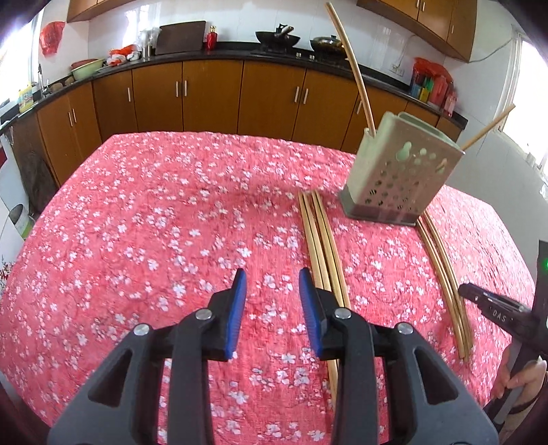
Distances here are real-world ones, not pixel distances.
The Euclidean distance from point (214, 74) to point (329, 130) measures 85.8 centimetres.
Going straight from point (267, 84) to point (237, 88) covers 18.6 centimetres.
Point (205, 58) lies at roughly 92.4 centimetres from the camera.
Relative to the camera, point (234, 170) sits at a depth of 29.5 centimetres.
